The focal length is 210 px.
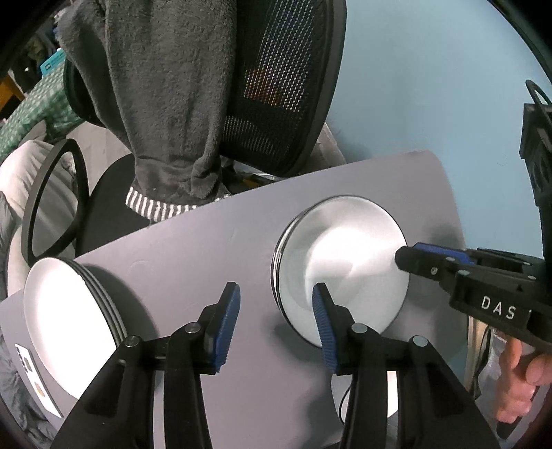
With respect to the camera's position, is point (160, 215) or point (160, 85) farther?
point (160, 215)

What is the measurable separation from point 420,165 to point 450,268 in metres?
0.236

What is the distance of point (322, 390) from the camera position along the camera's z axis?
198 mm

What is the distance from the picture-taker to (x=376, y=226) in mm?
152

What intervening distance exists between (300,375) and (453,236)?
313 millimetres

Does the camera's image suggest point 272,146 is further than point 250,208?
Yes

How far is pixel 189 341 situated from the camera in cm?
7.0

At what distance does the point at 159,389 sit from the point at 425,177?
45.8 centimetres

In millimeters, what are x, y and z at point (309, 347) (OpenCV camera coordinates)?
(37, 124, 202)

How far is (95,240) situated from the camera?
0.357 metres

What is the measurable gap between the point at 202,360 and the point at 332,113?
0.633 metres

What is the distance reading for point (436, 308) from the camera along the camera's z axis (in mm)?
238

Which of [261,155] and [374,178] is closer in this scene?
[374,178]

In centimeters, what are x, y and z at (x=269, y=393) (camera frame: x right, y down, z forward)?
(-0.6, 18.1, 18.9)

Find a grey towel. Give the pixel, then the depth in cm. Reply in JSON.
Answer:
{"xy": [155, 103], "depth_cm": 22.9}

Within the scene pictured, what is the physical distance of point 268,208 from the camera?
0.692 feet

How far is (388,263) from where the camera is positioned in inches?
5.97

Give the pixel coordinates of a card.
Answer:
(33, 376)

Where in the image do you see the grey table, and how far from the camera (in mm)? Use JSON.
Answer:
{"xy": [207, 241], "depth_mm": 197}

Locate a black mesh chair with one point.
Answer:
[276, 86]

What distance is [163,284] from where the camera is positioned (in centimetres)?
18.5
